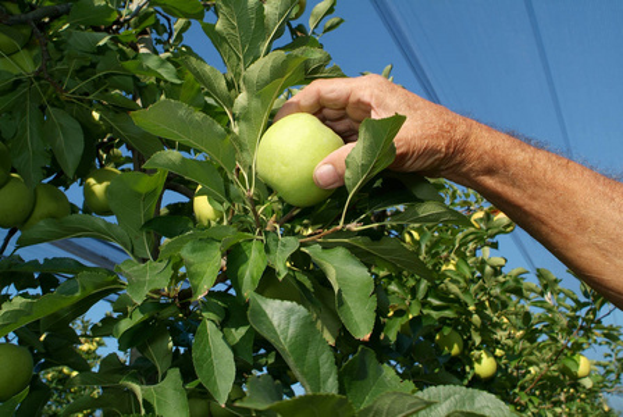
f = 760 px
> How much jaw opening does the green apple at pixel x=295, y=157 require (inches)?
Something like 2.9 in.
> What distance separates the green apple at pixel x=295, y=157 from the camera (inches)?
Close to 23.6 in.
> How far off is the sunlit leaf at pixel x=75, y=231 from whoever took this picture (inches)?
26.3 in.
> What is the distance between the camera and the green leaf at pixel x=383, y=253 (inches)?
Estimated at 24.4 in.
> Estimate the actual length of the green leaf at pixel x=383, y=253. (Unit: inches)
I make the green leaf at pixel x=383, y=253 about 3.8 in.
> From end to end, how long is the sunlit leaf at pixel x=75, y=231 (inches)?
3.5 in end to end.
